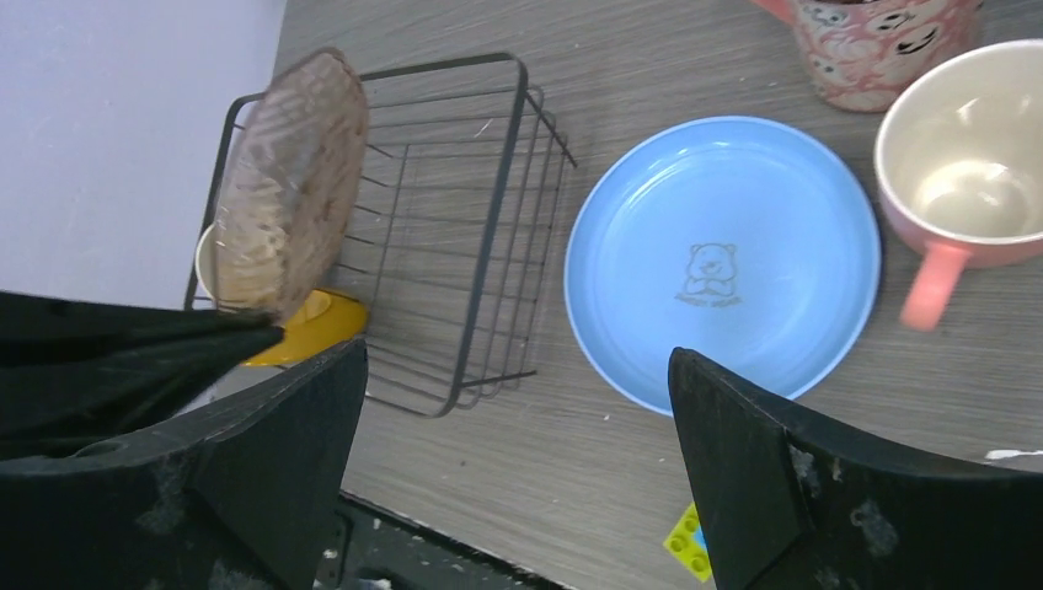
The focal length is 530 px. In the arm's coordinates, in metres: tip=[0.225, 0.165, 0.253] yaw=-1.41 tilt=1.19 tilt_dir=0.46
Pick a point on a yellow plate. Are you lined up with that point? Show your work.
Yellow plate: at (301, 333)
Where the gripper would land if lowered vertically: (741, 386)
Gap right in the picture ~ -0.347 m
Gap up in the picture ~ 0.049 m
Picture right, in the arm's axes = (cos(yaw), sin(yaw)) = (cos(-1.41), sin(-1.41)) = (0.160, -0.987)
Picture up, in the arm's axes = (-sin(yaw), cos(yaw)) = (0.987, 0.160)
Move = gap right * picture right + gap up * picture up = -0.347 * (0.160, -0.987) + 0.049 * (0.987, 0.160) = (-0.007, 0.350) m
Target = tip + move = (0.225, 0.165) + (-0.007, 0.350) = (0.218, 0.515) m
Length of the move = sqrt((-0.007)**2 + 0.350**2) = 0.350 m
Lined up (within 0.02 m)? 0.350 >= 0.02, so no
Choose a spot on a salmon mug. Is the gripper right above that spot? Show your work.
Salmon mug: at (972, 161)
Where the gripper would land if lowered vertically: (741, 386)
Gap right in the picture ~ 0.131 m
Gap up in the picture ~ 0.116 m
Picture right, in the arm's axes = (cos(yaw), sin(yaw)) = (cos(-1.41), sin(-1.41)) = (0.160, -0.987)
Picture up, in the arm's axes = (-sin(yaw), cos(yaw)) = (0.987, 0.160)
Move = gap right * picture right + gap up * picture up = 0.131 * (0.160, -0.987) + 0.116 * (0.987, 0.160) = (0.135, -0.111) m
Target = tip + move = (0.225, 0.165) + (0.135, -0.111) = (0.360, 0.054) m
Length of the move = sqrt(0.135**2 + (-0.111)**2) = 0.175 m
Lined up (within 0.02 m)? 0.175 >= 0.02, so no
